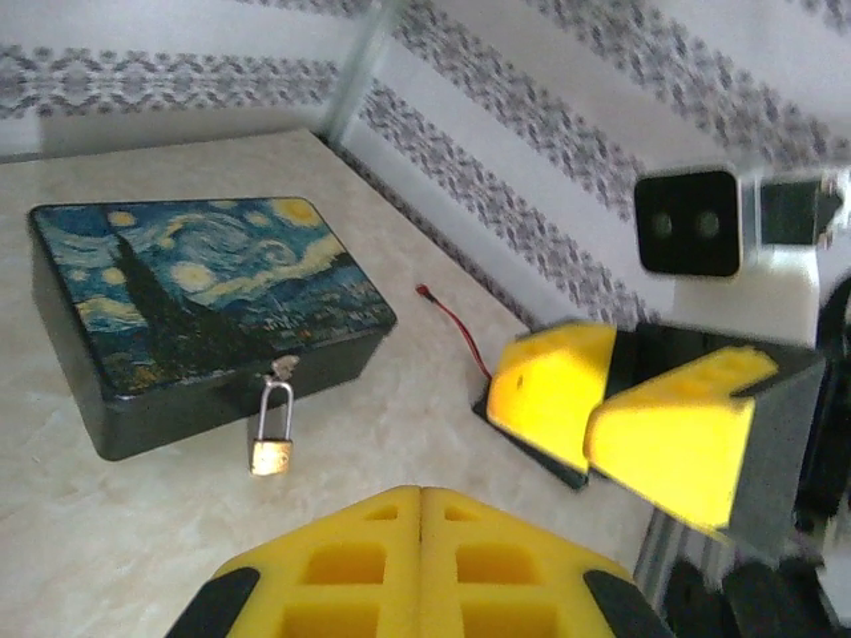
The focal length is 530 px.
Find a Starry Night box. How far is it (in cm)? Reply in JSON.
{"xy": [169, 302], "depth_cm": 37.2}
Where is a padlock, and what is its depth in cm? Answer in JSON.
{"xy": [270, 452], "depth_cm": 40.3}
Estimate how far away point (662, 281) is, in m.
0.676
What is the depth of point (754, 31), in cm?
53.6
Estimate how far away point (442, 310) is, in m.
0.663
